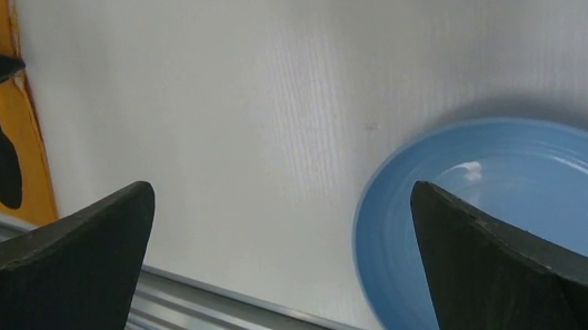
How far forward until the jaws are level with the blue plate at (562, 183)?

0.054 m.

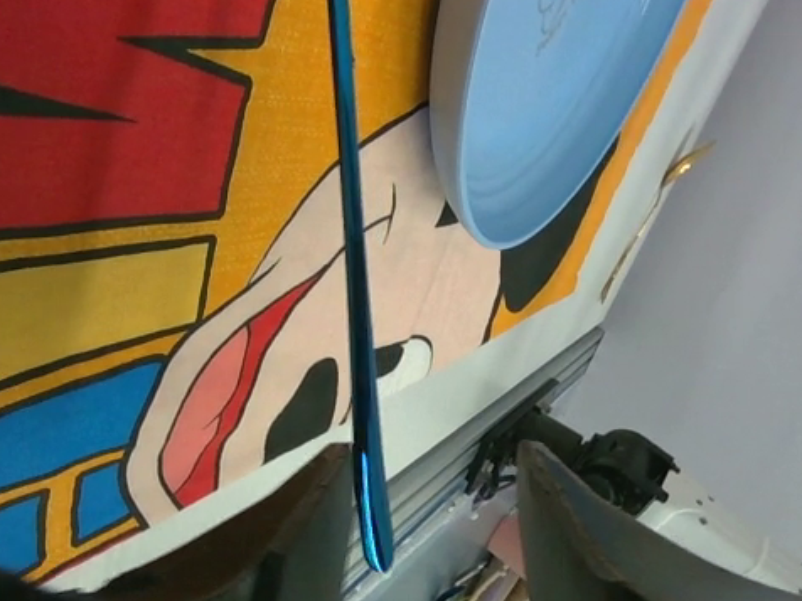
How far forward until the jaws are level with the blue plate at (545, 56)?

0.189 m.

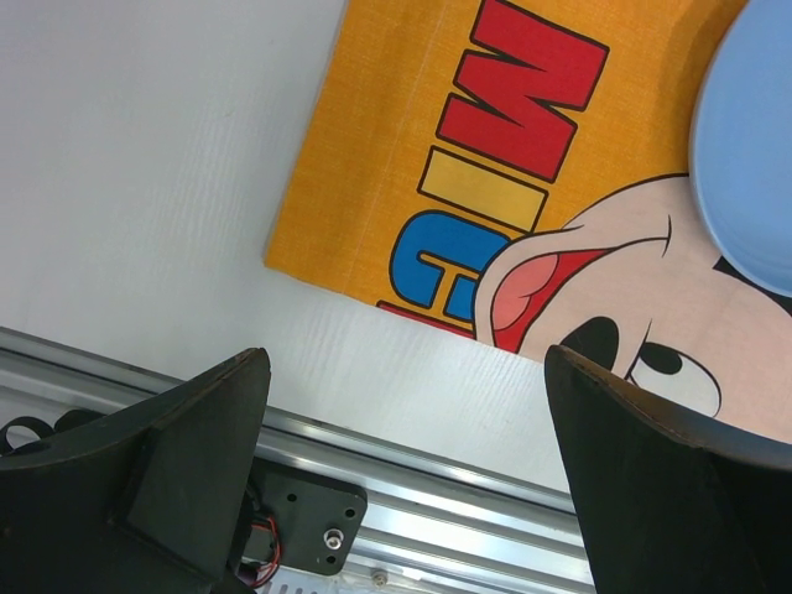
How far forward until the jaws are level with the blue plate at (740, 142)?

0.165 m.

